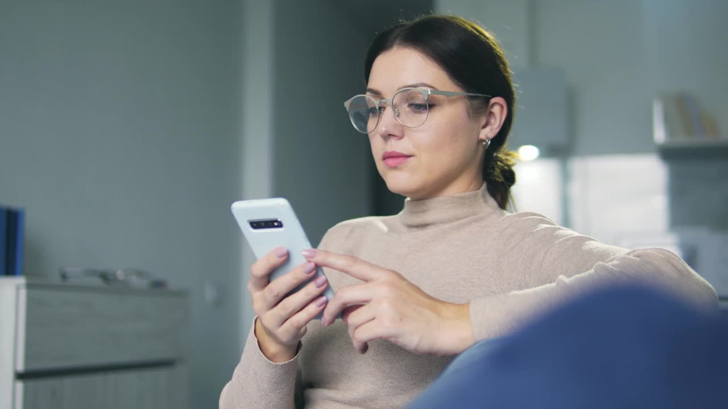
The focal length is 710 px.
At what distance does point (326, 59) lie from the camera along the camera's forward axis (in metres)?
6.07

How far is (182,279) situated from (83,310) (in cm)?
169

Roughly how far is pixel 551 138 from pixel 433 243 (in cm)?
290

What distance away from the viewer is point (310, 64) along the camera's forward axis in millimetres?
5746

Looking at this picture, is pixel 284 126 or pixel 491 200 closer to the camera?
pixel 491 200

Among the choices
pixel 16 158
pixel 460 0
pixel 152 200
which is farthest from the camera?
pixel 460 0

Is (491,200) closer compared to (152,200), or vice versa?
(491,200)

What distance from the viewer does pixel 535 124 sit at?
4.00m

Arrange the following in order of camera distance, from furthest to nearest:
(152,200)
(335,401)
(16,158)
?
(152,200), (16,158), (335,401)

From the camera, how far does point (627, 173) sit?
421 centimetres

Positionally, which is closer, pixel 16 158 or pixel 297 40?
pixel 16 158

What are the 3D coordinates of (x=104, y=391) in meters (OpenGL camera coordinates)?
(-0.95, -0.68, -2.59)

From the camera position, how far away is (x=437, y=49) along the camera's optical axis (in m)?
1.25

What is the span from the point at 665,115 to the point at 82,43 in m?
3.11

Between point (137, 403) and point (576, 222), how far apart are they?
2.71 m

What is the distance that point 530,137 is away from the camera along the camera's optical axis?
13.1ft

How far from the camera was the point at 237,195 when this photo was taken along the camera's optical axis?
4.95m

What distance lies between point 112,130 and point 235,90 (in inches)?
59.8

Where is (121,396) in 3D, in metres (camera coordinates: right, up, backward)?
(-0.92, -0.73, -2.68)

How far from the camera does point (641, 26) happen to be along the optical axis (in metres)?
4.30

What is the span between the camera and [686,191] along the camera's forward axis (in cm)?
407

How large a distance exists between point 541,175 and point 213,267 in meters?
2.15

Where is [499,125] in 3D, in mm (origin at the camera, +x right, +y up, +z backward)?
(262, 153, -1375)
